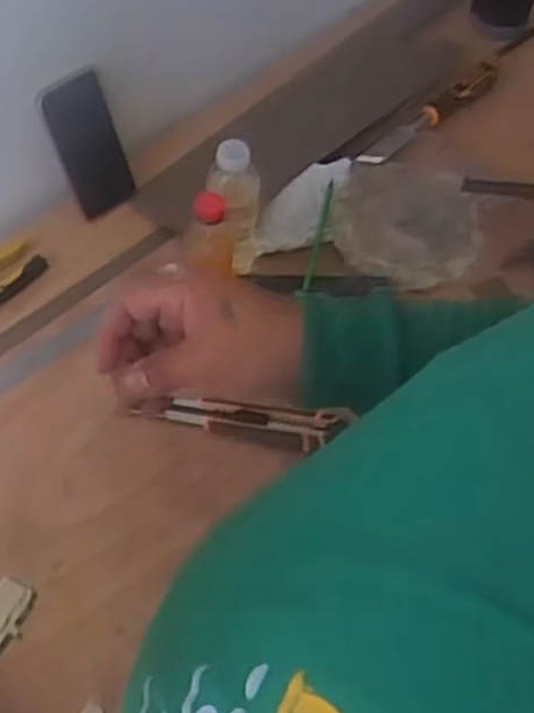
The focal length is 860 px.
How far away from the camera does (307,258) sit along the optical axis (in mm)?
1023

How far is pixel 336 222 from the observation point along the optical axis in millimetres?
1039

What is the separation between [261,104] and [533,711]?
1.066m

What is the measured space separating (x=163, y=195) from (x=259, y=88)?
21.1 cm

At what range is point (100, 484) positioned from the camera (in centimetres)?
88.9

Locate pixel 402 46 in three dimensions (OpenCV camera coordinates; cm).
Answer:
(18.1, -42.0, 122.1)

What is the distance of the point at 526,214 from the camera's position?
1.095 meters

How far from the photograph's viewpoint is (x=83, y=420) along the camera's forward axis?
35.72 inches

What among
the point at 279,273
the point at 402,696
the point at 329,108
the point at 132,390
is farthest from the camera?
the point at 329,108

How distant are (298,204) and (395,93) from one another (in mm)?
314

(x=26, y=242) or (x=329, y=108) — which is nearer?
(x=26, y=242)

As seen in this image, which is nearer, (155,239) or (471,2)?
(155,239)

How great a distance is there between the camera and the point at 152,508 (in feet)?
2.907

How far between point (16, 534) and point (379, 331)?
524 mm

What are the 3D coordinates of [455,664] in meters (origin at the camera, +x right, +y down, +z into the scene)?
(0.045, 0.075, 0.210)

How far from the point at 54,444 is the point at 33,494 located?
57mm

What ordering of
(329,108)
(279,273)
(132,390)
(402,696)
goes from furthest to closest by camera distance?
(329,108) → (279,273) → (132,390) → (402,696)

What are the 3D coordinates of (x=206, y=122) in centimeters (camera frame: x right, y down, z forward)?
(-8.2, -30.8, 115.7)

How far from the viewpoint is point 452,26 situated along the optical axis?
123.9 cm

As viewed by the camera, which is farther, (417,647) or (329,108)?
(329,108)

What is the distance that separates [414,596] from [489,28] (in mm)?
1174

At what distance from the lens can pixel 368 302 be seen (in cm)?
50.2

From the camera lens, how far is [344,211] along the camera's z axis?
104.5 cm
